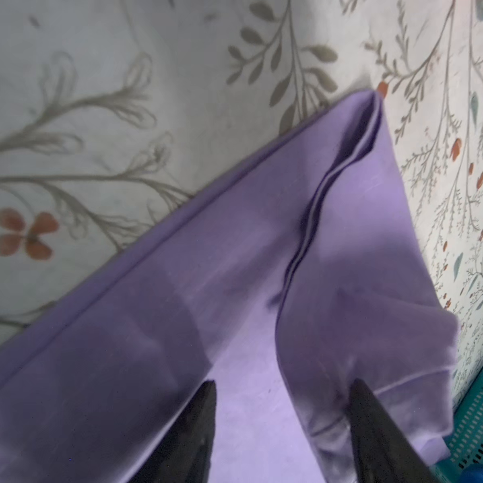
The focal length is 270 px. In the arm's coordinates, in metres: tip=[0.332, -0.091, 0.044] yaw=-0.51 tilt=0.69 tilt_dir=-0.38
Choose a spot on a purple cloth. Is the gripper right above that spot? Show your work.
Purple cloth: pixel (274, 287)
Going straight down, the gripper lands at: (235, 350)
Gap right in the picture ≈ 0.019 m
Gap up in the picture ≈ 0.022 m
Picture right, in the arm's axes = (cos(yaw), sin(yaw)) = (cos(-0.51), sin(-0.51)) = (0.873, -0.488)
Picture up, in the arm's axes = (-sin(yaw), cos(yaw)) = (0.488, 0.873)
Move = gap right × picture right + gap up × picture up = 0.019 × (0.873, -0.488) + 0.022 × (0.488, 0.873) = (0.027, 0.010) m
New position = tip + move = (0.332, -0.091) + (0.027, 0.010) = (0.359, -0.081) m
Distance to move = √(0.027² + 0.010²) = 0.029 m
Lined up (within 0.02 m)? 0.029 ≥ 0.02, so no
